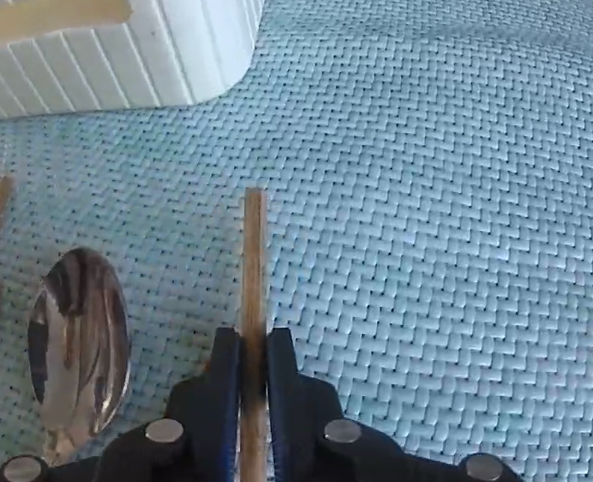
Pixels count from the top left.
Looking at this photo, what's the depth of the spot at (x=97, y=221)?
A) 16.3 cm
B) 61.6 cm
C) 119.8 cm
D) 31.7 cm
A)
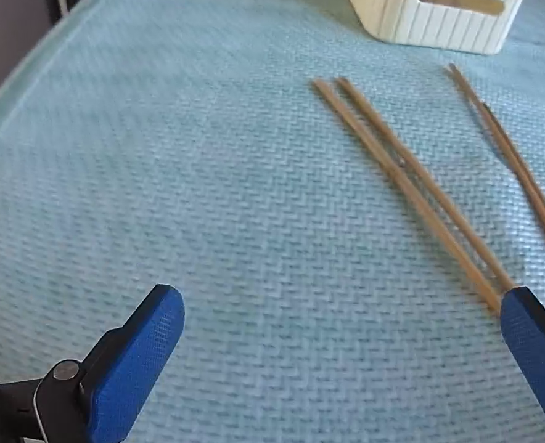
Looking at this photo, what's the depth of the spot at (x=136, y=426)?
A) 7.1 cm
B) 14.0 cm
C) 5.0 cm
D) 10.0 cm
B)
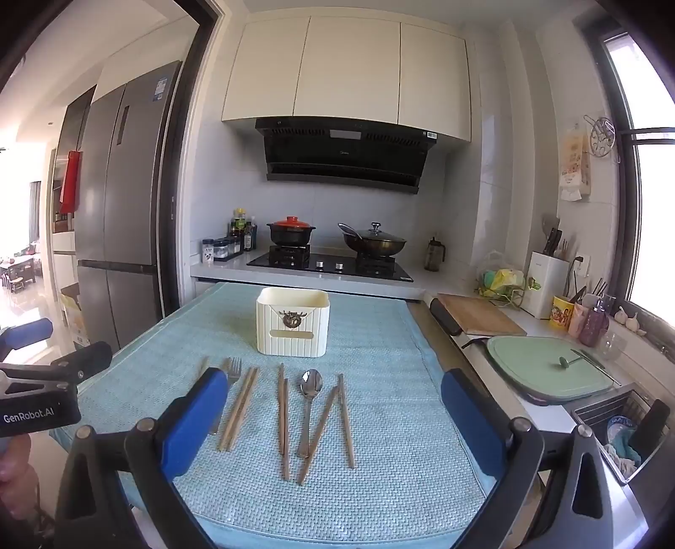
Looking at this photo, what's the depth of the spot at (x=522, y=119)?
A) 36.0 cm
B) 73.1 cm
B)
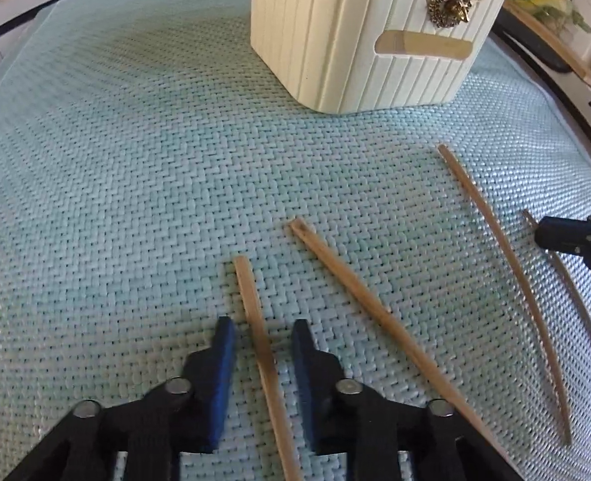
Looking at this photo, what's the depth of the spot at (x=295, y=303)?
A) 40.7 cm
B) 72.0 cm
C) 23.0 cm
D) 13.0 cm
D)
